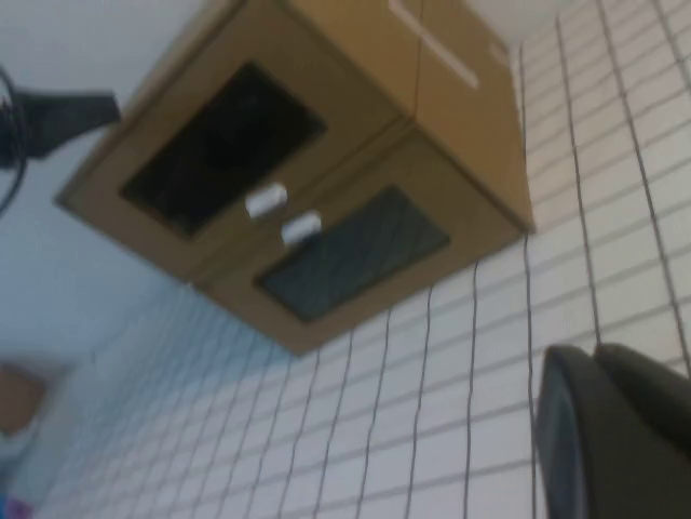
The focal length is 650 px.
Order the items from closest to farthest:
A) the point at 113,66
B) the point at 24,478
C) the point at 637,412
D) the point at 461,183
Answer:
the point at 637,412 → the point at 461,183 → the point at 113,66 → the point at 24,478

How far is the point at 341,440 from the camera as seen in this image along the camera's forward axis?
0.53 m

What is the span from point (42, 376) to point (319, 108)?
3.947 feet

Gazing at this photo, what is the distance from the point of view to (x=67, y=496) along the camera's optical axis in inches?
37.63

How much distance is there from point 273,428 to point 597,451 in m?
0.57

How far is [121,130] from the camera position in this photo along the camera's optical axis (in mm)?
472

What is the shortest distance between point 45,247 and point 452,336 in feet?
2.76

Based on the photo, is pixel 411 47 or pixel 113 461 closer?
pixel 411 47

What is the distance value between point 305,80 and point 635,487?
0.38 metres

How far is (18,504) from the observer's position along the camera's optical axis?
112.0cm

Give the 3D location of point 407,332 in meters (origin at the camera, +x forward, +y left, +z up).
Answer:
(0.550, -0.060, -0.056)

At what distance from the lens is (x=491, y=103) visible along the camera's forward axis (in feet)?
1.94

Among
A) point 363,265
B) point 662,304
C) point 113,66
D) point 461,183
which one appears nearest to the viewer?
point 662,304

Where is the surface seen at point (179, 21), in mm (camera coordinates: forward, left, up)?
(767, 183, 287)

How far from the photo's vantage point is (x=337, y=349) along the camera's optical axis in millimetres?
621

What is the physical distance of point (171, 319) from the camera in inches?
43.31

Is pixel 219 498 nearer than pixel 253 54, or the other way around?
pixel 253 54

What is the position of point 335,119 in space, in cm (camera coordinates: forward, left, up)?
(44.2, 0.1, 10.0)

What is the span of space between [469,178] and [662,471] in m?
0.41

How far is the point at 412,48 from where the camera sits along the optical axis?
0.51 meters

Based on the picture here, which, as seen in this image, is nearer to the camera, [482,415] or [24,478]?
[482,415]

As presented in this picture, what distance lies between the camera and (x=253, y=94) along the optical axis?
43.5cm

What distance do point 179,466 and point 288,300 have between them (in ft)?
0.88
